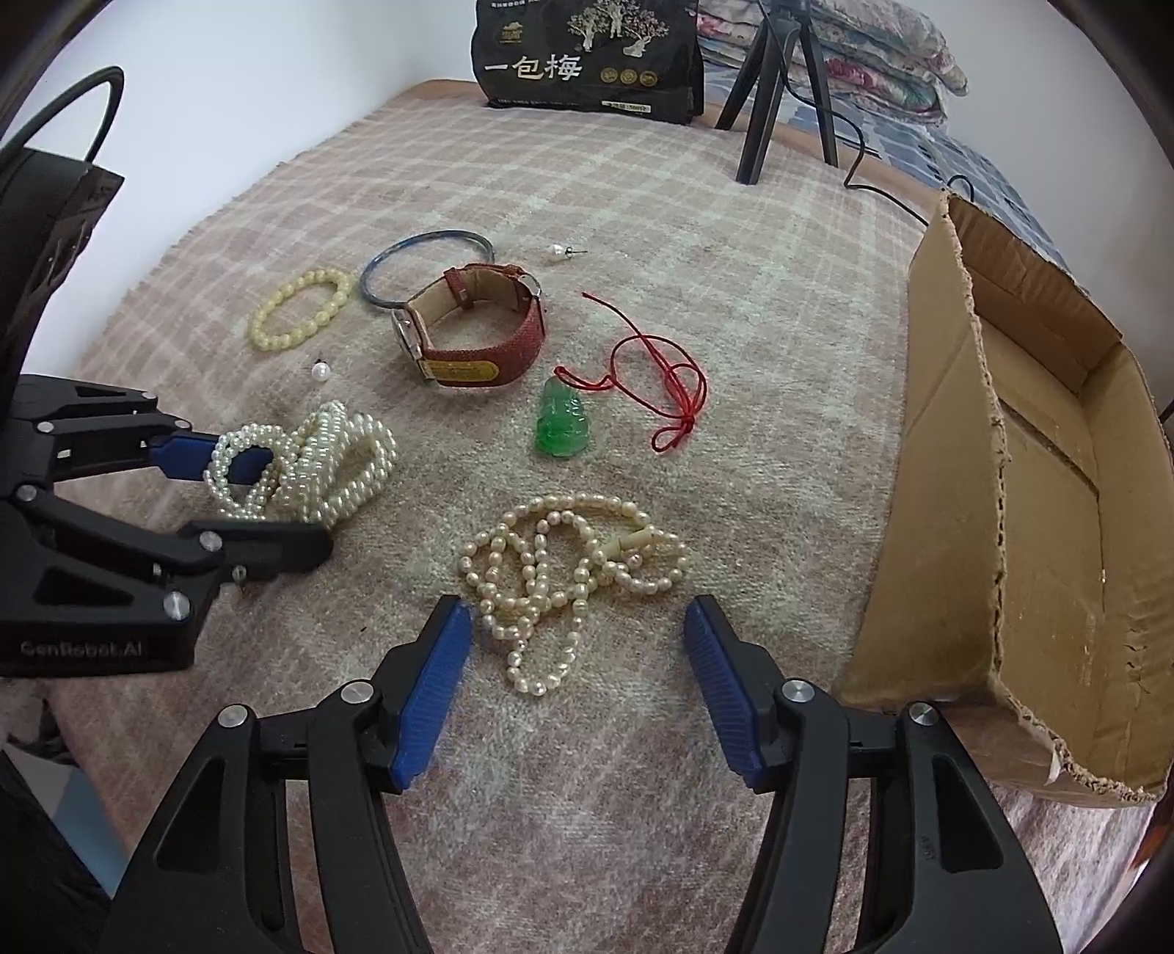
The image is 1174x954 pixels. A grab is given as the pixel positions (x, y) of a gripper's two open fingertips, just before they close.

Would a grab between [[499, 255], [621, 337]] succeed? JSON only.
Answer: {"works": false, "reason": "slips"}

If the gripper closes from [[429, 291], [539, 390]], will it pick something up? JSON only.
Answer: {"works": true}

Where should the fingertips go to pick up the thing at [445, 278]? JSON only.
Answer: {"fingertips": [[376, 366], [569, 307]]}

